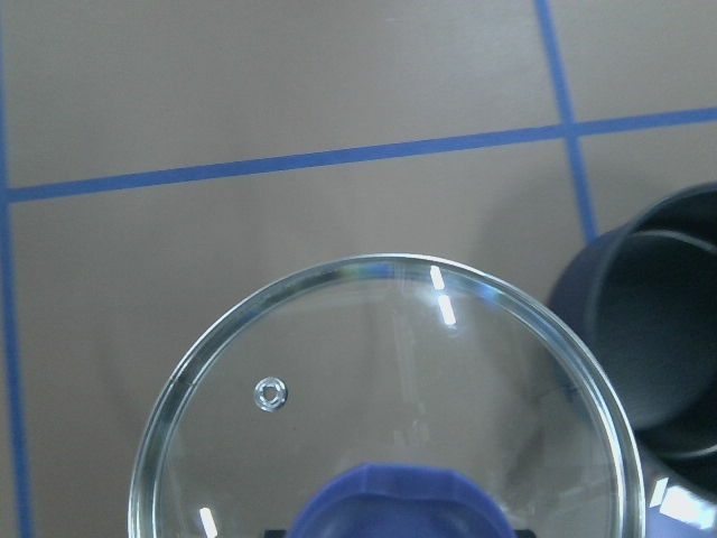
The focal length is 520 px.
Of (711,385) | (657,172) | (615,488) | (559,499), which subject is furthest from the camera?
(657,172)

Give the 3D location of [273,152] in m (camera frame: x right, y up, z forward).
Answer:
(-0.060, 0.083, 0.366)

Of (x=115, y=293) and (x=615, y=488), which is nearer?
(x=615, y=488)

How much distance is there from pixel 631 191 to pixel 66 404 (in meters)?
0.413

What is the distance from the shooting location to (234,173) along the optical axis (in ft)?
1.197

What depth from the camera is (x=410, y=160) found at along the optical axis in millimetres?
365

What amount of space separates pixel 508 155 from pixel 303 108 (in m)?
0.148

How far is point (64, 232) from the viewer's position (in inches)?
14.24

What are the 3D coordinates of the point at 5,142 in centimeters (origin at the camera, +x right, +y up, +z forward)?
(-25.2, 9.1, 36.9)

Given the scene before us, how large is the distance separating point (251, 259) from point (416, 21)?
0.207 m

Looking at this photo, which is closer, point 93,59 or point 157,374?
point 157,374

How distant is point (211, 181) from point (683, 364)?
13.41 inches

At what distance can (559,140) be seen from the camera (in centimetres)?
36.5

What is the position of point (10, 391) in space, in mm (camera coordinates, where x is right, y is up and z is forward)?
(-236, -82, 351)

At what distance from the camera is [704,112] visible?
1.200ft

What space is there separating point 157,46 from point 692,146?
0.387 meters

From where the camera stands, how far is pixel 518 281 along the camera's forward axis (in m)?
0.356

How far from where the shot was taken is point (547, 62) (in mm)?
371

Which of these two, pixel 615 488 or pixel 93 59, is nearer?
pixel 615 488

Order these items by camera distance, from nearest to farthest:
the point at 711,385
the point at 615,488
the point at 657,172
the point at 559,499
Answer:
1. the point at 615,488
2. the point at 559,499
3. the point at 711,385
4. the point at 657,172

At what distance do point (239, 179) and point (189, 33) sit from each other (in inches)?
4.53

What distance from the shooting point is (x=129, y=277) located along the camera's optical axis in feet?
1.175

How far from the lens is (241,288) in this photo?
356mm
